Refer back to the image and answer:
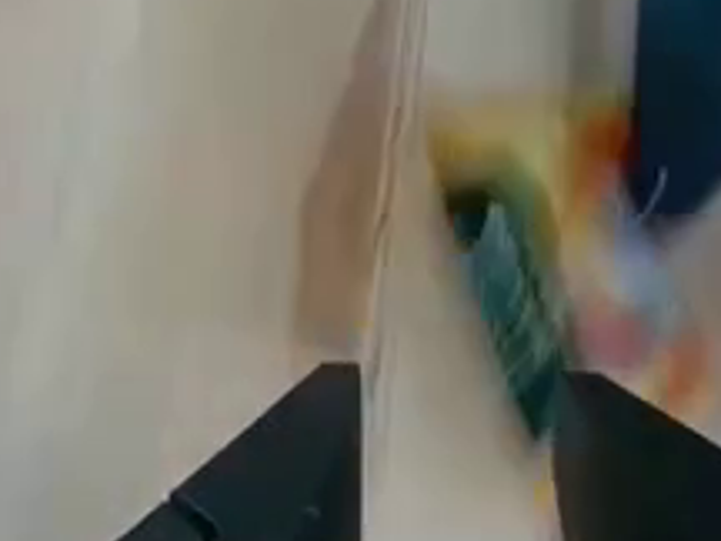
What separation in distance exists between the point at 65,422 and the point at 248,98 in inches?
2.31

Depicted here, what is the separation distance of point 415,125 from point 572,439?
3.92 inches

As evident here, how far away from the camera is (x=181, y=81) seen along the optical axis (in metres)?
0.158

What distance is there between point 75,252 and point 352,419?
0.062 metres

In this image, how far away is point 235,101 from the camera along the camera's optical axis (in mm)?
164

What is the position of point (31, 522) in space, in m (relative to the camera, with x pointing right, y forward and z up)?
(-0.038, 0.128, -0.029)

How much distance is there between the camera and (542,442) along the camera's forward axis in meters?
0.193

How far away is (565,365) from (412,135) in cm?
4.9

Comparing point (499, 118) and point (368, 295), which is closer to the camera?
point (368, 295)

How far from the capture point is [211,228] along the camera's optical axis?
156mm

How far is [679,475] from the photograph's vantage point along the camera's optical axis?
0.265 ft

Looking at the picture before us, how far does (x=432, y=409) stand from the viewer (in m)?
0.176

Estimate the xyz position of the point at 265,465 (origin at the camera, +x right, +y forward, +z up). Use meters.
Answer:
(-0.007, 0.082, -0.015)

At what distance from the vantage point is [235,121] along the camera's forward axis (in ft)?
0.536

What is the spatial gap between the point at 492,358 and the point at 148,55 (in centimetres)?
7.8

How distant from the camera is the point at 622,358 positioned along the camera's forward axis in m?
0.202

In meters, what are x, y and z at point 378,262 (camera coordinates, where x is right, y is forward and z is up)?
(0.003, 0.176, 0.001)

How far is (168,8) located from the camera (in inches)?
6.31

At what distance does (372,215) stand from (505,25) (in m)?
0.059
